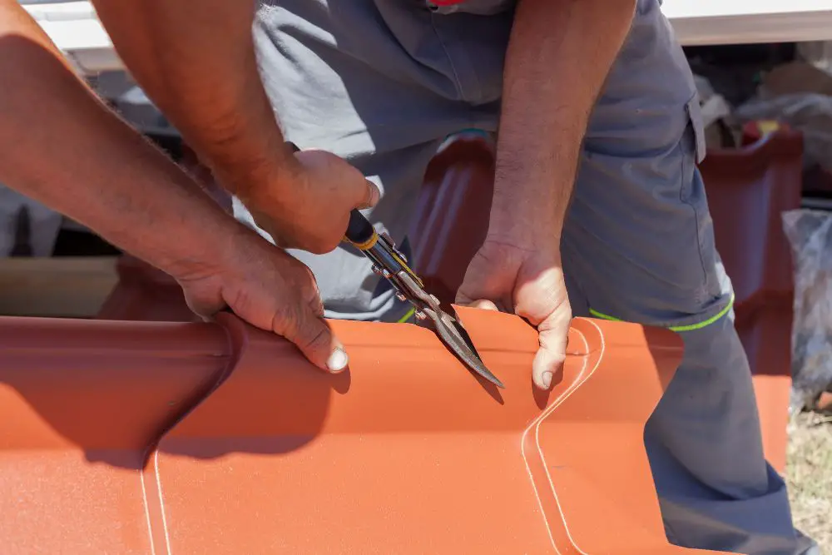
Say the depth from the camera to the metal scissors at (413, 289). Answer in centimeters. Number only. 87.4
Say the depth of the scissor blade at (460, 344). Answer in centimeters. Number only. 84.0
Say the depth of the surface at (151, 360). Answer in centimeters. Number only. 72.5
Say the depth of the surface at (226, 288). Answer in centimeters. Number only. 77.6
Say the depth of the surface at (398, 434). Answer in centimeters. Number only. 79.9
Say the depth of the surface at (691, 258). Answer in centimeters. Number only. 114.0
